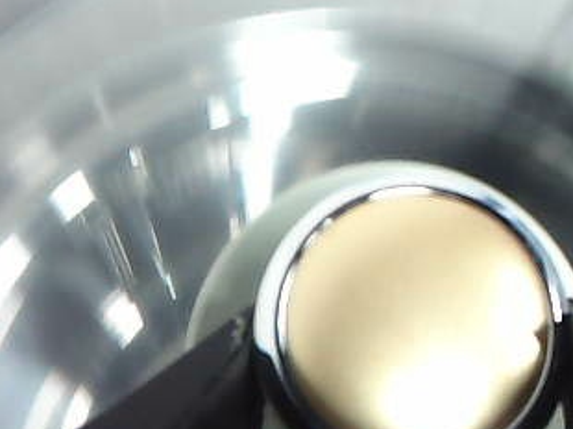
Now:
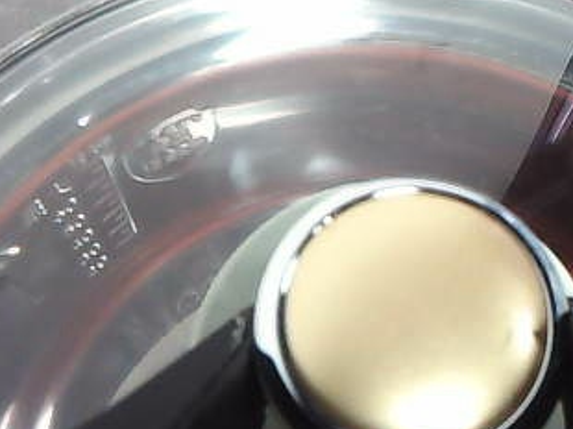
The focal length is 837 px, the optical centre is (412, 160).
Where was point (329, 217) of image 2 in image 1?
moved
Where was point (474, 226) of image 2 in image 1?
moved
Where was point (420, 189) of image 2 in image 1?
moved
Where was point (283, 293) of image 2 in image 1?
moved
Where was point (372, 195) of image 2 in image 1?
moved
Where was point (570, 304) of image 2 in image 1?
on the gripper
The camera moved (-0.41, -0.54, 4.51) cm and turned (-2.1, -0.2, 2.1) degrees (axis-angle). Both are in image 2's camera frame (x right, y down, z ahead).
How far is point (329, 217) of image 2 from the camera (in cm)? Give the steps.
In image 1: it moved, so can't triangulate
Depth by eye ≈ 12.2 cm
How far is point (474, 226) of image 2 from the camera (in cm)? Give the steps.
In image 1: it moved, so can't triangulate
Depth by eye ≈ 12.2 cm
